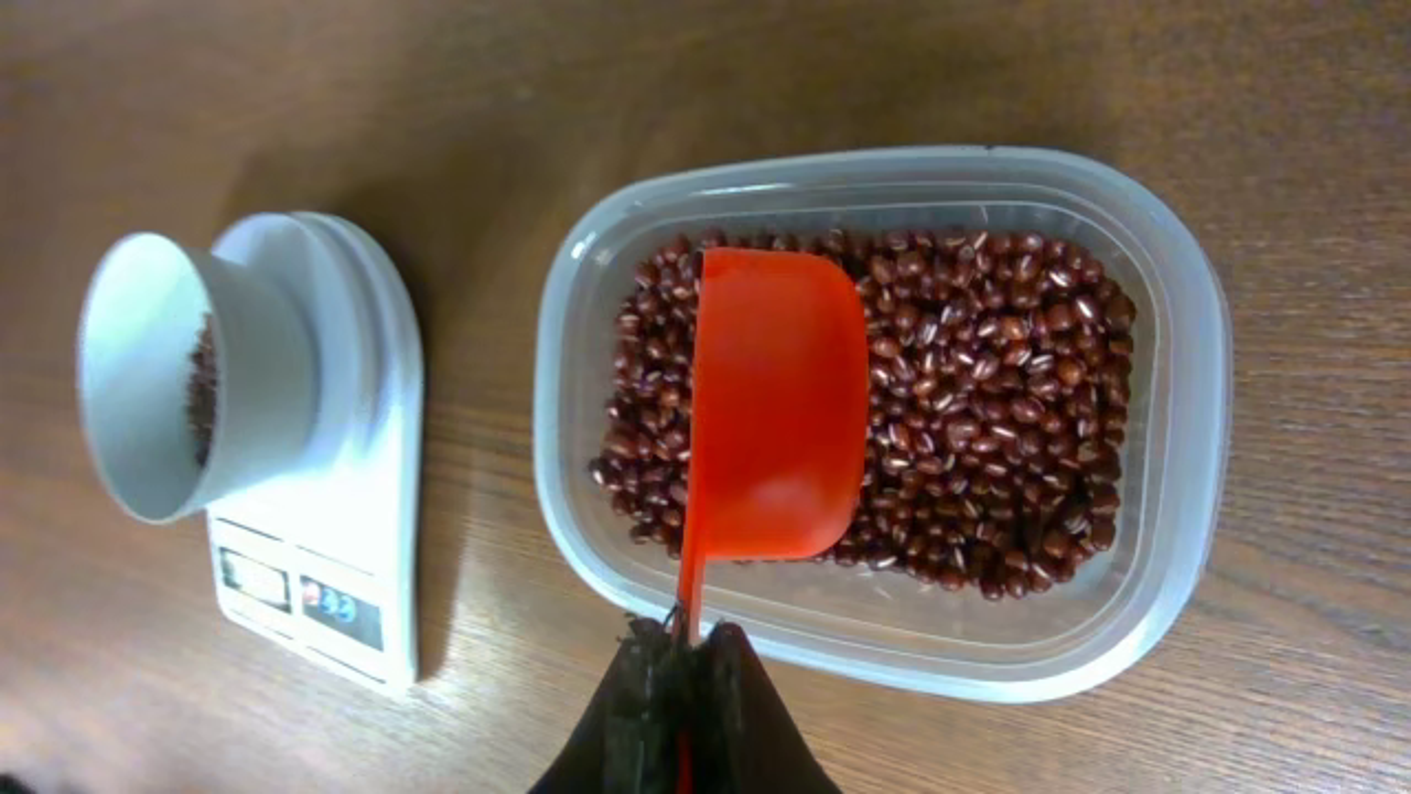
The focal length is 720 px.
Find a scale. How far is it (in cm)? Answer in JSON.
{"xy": [311, 530], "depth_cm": 34.5}
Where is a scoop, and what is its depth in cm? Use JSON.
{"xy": [781, 327], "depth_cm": 10.7}
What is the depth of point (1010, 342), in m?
0.177
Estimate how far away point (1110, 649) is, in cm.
13.7
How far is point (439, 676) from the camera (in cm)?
33.7
